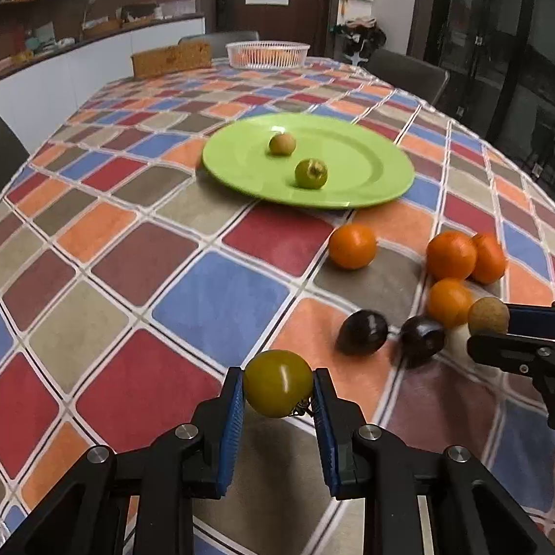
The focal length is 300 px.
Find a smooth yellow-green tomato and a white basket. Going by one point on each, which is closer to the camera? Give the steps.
Smooth yellow-green tomato: pixel (276, 379), depth ≈ 10.6 cm
White basket: pixel (255, 54), depth ≈ 65.6 cm
Depths: 10.6 < 65.6
Closer to the camera: smooth yellow-green tomato
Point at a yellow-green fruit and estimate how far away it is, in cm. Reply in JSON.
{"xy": [311, 173], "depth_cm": 23.8}
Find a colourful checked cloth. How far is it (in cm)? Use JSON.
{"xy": [104, 298], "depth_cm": 18.4}
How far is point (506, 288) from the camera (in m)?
0.20
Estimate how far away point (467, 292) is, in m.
0.17
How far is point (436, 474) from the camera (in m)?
0.06
